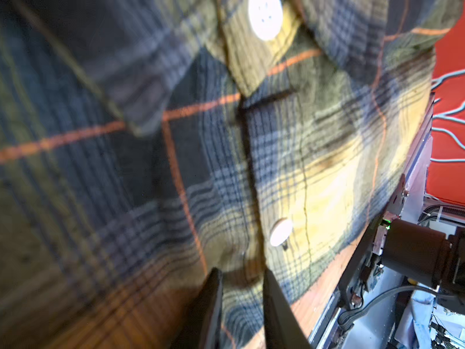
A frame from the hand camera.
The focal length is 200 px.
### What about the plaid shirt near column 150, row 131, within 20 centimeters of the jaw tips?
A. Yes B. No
A.

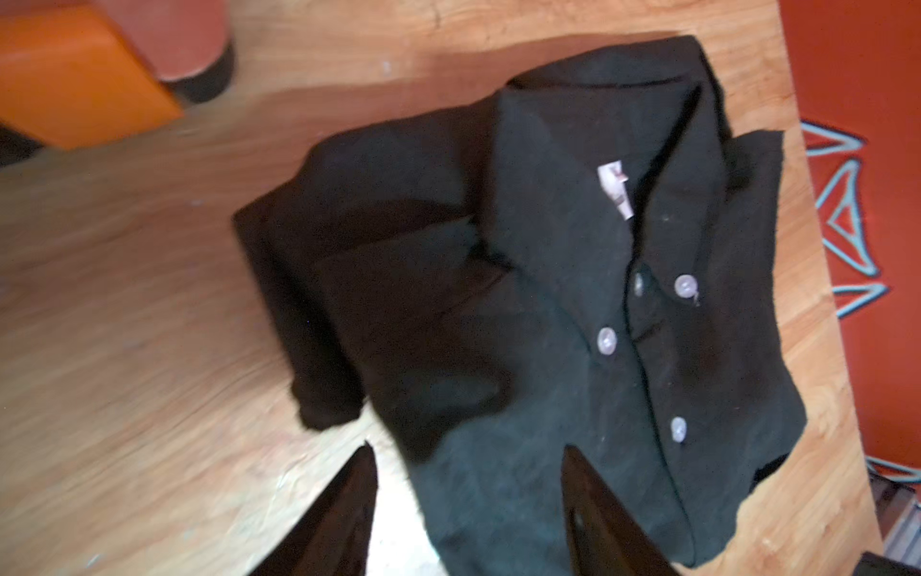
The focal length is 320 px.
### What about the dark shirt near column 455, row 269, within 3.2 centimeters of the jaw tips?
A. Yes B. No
B.

